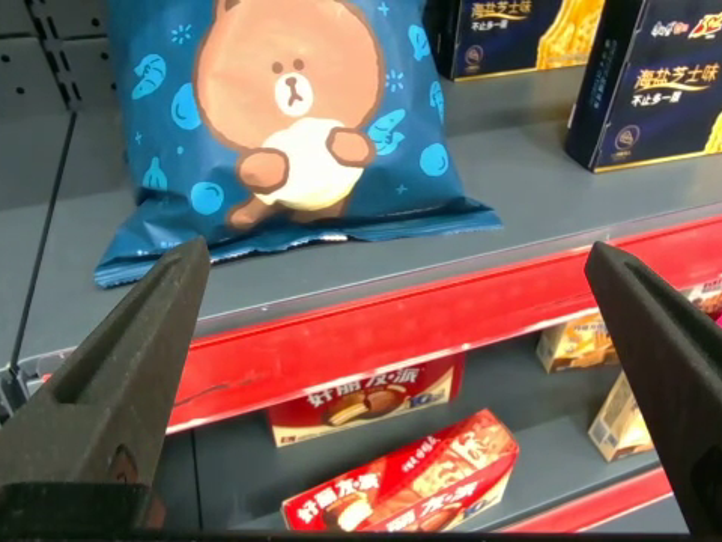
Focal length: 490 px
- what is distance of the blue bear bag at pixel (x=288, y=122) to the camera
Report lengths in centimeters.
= 22.9
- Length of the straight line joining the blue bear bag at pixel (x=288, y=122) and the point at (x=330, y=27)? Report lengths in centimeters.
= 4.9
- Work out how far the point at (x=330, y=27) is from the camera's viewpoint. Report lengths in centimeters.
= 22.9
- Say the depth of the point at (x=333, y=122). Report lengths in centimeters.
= 23.6
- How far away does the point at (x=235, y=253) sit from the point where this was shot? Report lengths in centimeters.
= 25.3
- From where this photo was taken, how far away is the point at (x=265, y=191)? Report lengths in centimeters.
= 23.2
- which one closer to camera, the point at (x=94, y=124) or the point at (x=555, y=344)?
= point at (x=94, y=124)
